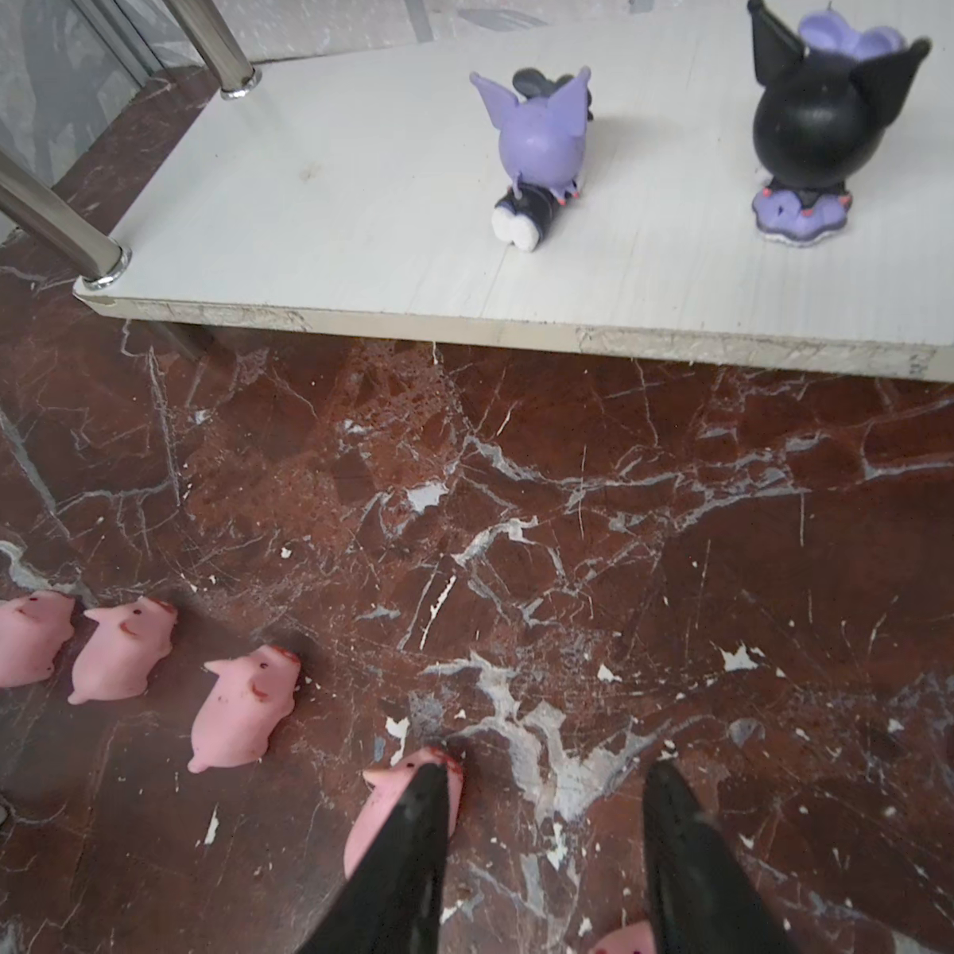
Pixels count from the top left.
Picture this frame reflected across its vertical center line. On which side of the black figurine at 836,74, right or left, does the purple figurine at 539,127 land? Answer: right
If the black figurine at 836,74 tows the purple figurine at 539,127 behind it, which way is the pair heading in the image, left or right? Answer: right
